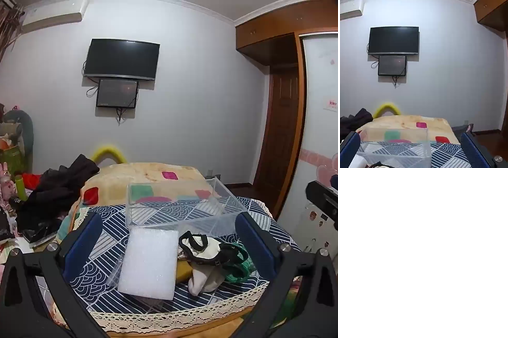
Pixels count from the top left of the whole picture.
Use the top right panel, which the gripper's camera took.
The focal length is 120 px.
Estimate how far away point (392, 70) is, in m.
1.595
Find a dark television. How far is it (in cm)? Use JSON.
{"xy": [393, 40], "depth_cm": 152.6}
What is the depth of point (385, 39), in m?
1.520
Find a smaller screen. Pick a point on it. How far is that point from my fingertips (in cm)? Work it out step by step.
Where the fingertips would meet: at (410, 133), depth ~ 12.9 cm
Smaller screen: at (392, 65), depth ~ 158.4 cm
Forward = object depth - fingertip depth = 158.4 - 12.9 = 145.5 cm
Right of the fingertips ~ -23.5 cm
Down from the fingertips ~ -50.8 cm
Distance = sqrt(forward**2 + right**2 + down**2) = sqrt(145.5**2 + (-23.5)**2 + (-50.8)**2) = 155.9 cm
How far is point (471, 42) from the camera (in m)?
1.590
